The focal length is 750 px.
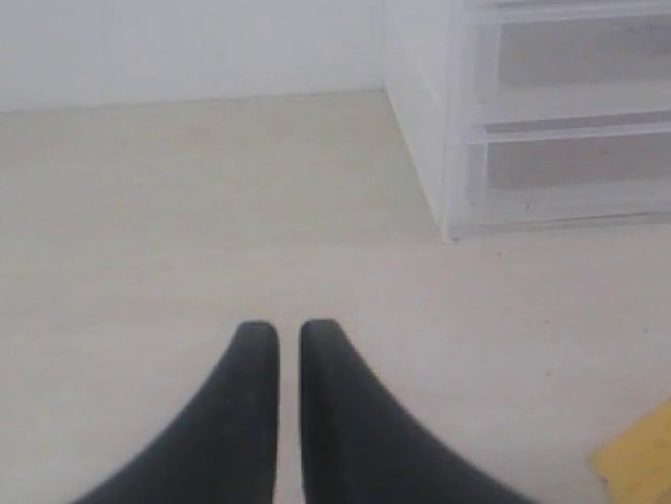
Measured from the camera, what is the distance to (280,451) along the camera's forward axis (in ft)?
0.356

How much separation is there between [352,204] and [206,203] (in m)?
0.105

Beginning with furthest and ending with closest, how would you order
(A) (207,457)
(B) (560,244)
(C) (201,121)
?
(C) (201,121), (B) (560,244), (A) (207,457)

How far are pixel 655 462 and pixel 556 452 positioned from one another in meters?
0.041

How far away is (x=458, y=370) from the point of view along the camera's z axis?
1.279ft

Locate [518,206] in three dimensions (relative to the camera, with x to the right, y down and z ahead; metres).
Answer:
(0.115, -0.029, 0.481)

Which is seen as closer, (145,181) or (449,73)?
(449,73)

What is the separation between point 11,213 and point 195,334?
0.204 m

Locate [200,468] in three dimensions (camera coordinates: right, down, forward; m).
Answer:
(-0.013, 0.021, 0.073)

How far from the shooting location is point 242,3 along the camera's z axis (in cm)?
62.6

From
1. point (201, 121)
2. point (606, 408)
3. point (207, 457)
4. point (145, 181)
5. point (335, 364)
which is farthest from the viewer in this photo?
point (201, 121)

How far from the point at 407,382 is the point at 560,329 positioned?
0.093m

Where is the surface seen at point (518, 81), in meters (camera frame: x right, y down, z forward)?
(0.105, -0.099, 0.435)

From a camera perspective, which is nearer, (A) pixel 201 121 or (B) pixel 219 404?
(B) pixel 219 404

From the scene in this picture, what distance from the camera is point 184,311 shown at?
433 millimetres

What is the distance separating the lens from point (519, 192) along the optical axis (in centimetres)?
47.7

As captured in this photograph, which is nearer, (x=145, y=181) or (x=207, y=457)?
(x=207, y=457)

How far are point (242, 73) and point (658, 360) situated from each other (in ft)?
1.384

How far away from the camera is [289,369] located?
11.2 cm

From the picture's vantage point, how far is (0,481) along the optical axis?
33.9 cm

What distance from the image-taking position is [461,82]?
42.9 cm

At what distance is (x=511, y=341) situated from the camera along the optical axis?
1.334ft
